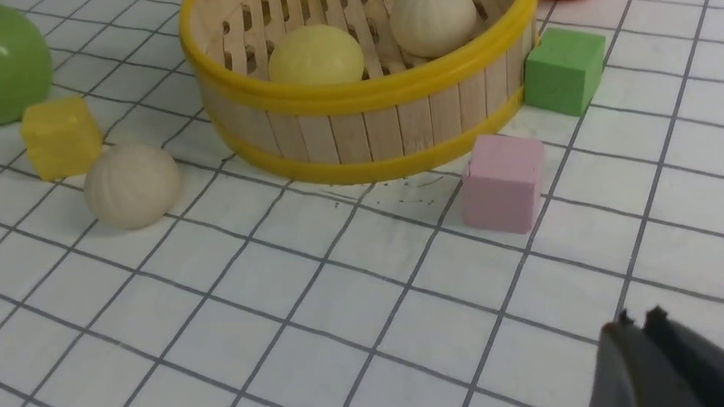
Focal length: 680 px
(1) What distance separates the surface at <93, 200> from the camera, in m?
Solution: About 0.382 m.
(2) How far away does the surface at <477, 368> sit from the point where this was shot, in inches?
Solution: About 11.9 in.
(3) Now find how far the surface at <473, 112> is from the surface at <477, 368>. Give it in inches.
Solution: About 5.8 in.
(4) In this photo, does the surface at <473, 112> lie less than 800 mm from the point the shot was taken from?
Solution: Yes.
